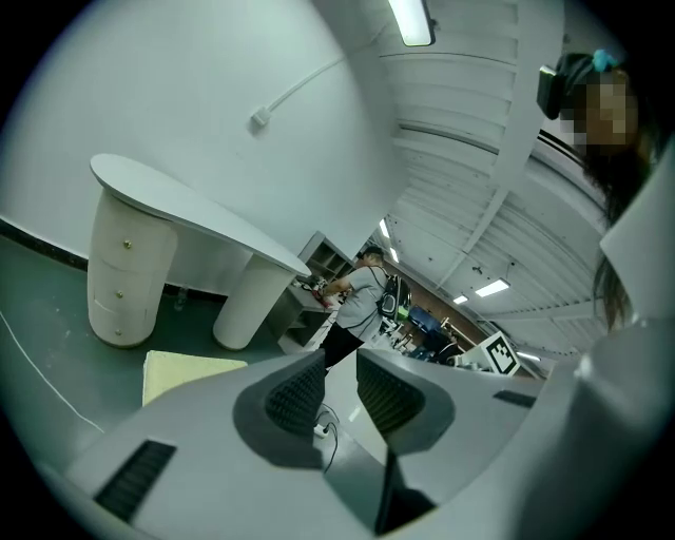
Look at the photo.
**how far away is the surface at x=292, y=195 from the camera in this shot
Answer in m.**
1.106 meters from the camera.

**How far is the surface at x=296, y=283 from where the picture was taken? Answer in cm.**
The camera is 168.1 centimeters from the surface at x=296, y=283.

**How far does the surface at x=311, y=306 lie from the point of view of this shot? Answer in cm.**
Approximately 150.8 centimeters.

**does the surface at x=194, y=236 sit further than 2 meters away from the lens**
No.

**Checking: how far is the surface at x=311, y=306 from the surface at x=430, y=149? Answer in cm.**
Around 210.2 centimeters, point to point.

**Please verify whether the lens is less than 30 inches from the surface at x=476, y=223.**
No.

